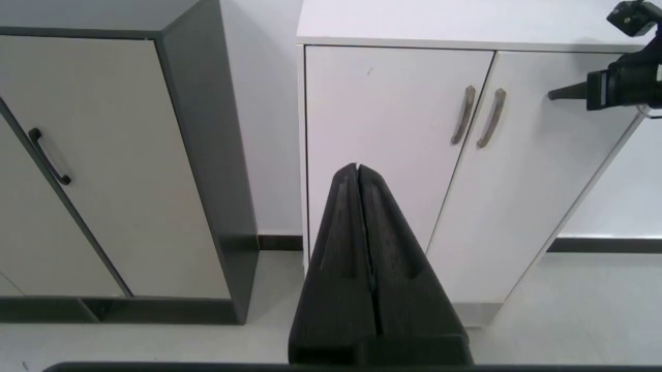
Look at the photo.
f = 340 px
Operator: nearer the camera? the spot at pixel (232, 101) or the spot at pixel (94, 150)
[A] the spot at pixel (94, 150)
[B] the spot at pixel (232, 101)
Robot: A
